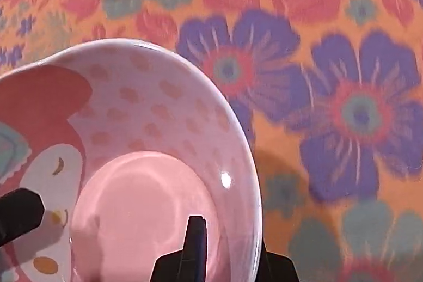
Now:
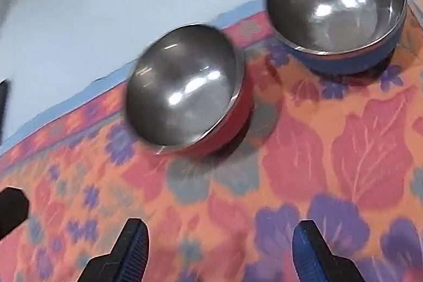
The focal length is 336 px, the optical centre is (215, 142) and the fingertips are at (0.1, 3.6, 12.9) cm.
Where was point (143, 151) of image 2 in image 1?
out of view
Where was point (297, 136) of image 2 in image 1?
out of view
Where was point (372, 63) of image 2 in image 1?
out of view
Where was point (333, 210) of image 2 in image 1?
[263, 21]
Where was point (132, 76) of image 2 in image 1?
out of view
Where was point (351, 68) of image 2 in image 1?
out of view
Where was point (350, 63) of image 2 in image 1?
out of view
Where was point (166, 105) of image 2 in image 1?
out of view
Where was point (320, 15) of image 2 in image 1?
out of view
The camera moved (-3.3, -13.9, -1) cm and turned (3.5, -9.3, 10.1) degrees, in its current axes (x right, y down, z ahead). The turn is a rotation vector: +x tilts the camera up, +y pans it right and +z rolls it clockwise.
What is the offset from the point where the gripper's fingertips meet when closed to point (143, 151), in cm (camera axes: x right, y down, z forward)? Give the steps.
In image 1: out of view, so can't triangulate
Estimated depth ≈ 35.2 cm
Right of the camera ≈ -7.7 cm
Down from the camera ≈ 0.9 cm
From the fingertips = (right, down, depth) − fingertips = (-7.7, 0.9, 35.2) − (0.1, 3.6, 12.9) = (-7.8, -2.7, 22.3) cm
If I closed now, would that point be between the fingertips? no
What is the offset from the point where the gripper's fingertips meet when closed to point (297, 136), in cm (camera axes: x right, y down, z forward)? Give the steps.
In image 1: out of view, so can't triangulate
Estimated depth ≈ 28.1 cm
Right of the camera = (x − centre x) × depth ÷ focal length = (297 − 215) × 28.1 ÷ 336 = 6.9 cm
Down from the camera = (y − centre y) × depth ÷ focal length = (136 − 142) × 28.1 ÷ 336 = -0.5 cm
From the fingertips = (right, down, depth) − fingertips = (6.9, -0.5, 28.1) − (0.1, 3.6, 12.9) = (6.8, -4.1, 15.2) cm
If I closed now, would that point be between the fingertips? no
